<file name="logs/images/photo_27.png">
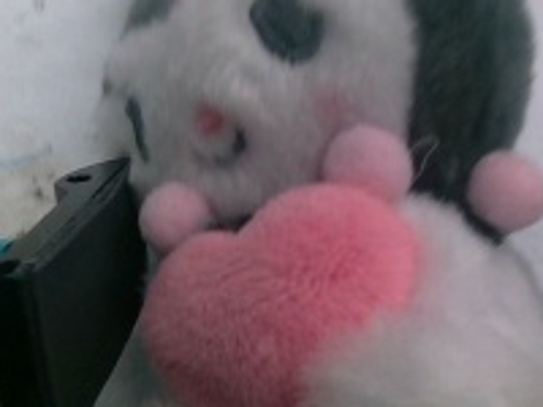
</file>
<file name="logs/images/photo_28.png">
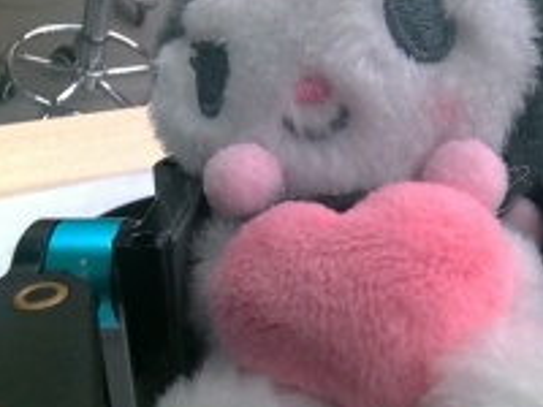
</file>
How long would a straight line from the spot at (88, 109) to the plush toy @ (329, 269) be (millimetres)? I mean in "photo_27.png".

82 mm

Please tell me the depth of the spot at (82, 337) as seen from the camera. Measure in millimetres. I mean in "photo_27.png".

78 mm

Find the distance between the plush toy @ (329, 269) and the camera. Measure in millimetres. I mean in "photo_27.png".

66 mm

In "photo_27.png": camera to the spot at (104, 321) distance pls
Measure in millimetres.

83 mm

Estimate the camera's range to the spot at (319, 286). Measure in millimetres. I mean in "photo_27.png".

66 mm

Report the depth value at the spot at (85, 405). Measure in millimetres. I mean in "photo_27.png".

78 mm

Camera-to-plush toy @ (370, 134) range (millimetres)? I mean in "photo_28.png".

86 mm

